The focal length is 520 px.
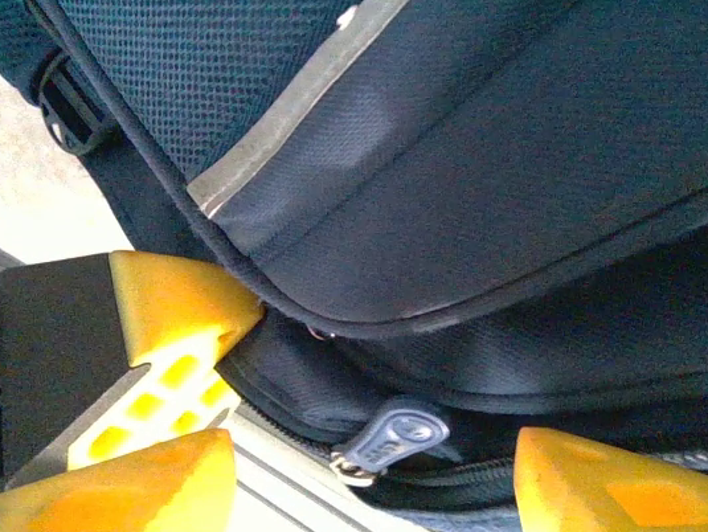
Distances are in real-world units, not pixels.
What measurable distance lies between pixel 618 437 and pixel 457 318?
0.034 metres

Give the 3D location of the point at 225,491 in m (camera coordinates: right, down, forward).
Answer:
(-0.022, 0.038, 0.089)

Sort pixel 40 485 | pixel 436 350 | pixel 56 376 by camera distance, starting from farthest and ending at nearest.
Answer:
pixel 56 376 > pixel 436 350 > pixel 40 485

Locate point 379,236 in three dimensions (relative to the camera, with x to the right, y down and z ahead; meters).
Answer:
(0.004, -0.005, 0.090)

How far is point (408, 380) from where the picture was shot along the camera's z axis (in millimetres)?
105

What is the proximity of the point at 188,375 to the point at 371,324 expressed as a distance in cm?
5.9

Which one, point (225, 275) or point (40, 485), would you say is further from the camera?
point (225, 275)

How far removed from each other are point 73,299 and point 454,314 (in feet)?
0.312

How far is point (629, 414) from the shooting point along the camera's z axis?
85 mm

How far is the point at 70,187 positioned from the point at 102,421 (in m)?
0.211

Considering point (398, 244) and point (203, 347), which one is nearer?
point (398, 244)

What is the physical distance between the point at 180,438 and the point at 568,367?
6.5 centimetres

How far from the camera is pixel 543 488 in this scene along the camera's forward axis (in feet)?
0.261

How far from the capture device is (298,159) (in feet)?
0.277

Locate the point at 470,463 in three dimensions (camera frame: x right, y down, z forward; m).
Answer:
(0.024, 0.040, 0.105)

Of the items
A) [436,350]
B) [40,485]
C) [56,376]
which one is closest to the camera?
[40,485]

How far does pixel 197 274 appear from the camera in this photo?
138mm

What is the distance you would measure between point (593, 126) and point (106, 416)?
0.114 metres

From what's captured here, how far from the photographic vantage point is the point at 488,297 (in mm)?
86

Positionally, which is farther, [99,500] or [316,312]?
[316,312]

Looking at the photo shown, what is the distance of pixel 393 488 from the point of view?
0.386ft

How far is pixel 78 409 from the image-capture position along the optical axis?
4.53 inches

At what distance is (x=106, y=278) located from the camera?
13.0 centimetres
